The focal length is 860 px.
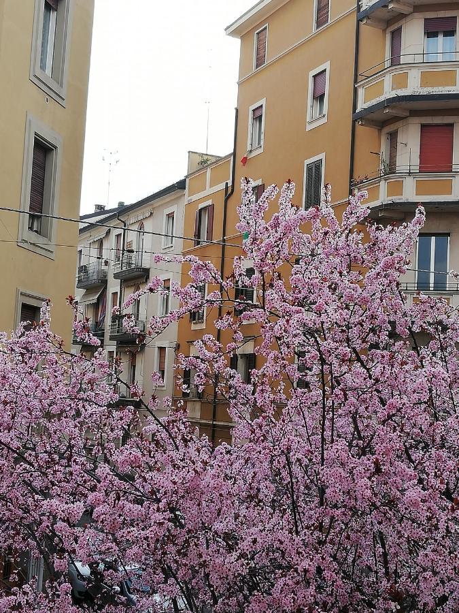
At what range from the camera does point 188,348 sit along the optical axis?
111 feet

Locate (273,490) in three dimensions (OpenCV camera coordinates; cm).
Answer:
(35, 147, 689)

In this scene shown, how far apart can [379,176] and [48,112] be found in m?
9.89

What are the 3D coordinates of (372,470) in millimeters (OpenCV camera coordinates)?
(993, 1142, 5980)

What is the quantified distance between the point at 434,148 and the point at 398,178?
4.14ft

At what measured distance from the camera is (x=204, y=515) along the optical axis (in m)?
6.18

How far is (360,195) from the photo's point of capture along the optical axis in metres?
9.60

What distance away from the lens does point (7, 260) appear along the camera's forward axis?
1322 cm

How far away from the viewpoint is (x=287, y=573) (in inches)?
242

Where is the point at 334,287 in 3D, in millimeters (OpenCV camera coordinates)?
(948, -175, 7781)

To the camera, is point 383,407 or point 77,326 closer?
point 383,407

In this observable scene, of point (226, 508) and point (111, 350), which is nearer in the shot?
point (226, 508)

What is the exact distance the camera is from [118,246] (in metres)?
43.7

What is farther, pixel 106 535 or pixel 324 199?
pixel 324 199

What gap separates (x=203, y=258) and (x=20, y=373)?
79.4 ft

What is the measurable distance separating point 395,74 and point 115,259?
76.0ft

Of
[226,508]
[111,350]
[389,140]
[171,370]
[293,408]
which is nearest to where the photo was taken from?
[226,508]

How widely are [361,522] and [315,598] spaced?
0.76 m

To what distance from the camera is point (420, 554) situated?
587 centimetres

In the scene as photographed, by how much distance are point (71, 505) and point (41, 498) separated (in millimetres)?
1307

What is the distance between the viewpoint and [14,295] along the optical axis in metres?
13.6

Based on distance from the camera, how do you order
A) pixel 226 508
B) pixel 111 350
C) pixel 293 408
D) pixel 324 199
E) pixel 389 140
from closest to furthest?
1. pixel 226 508
2. pixel 293 408
3. pixel 324 199
4. pixel 389 140
5. pixel 111 350

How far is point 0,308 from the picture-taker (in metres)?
13.2
